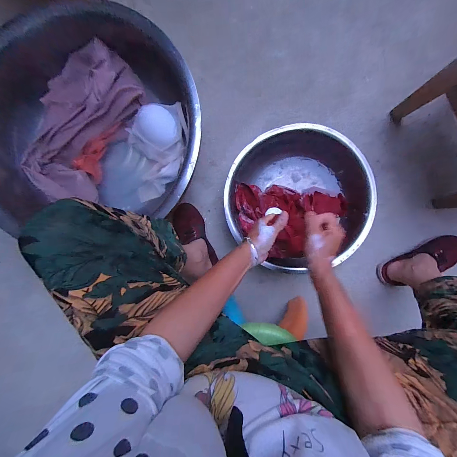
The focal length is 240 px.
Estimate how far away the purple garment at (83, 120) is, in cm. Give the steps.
Edges: (115, 52), (48, 197)
Physical size ≈ 41.7 cm
Size in pixels = sqrt((115 - 48)^2 + (197 - 52)^2) = 160 px
Distance from the camera = focal length * physical size / size in pixels = 240 * 41.7 / 160 = 62.5 cm
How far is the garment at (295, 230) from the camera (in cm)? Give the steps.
Edges: (234, 196), (347, 211)
Physical size ≈ 31.2 cm
Size in pixels = sqrt((347 - 234)^2 + (211 - 196)^2) = 114 px
Distance from the camera = focal length * physical size / size in pixels = 240 * 31.2 / 114 = 65.7 cm
